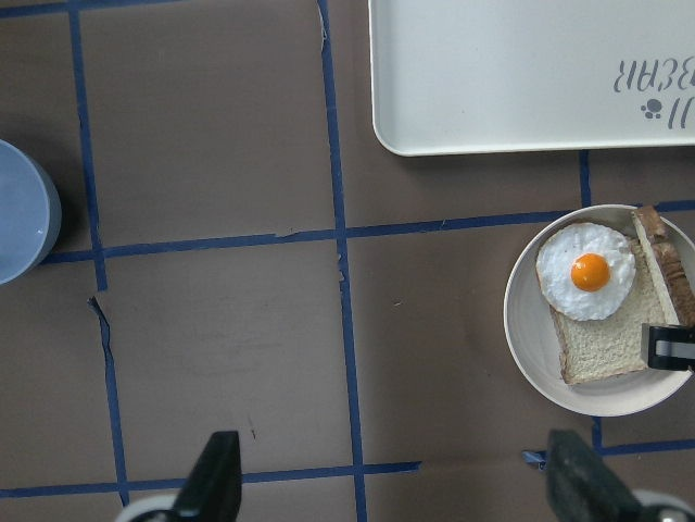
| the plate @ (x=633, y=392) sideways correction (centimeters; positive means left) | -25.6 |
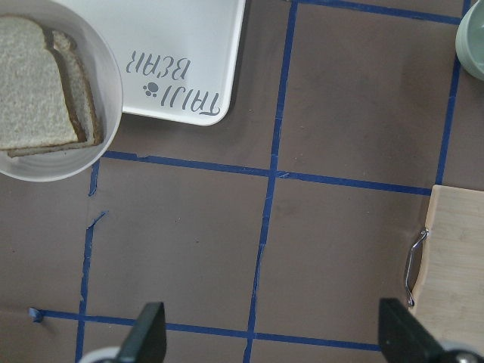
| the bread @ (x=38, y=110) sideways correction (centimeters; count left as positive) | 20.8 |
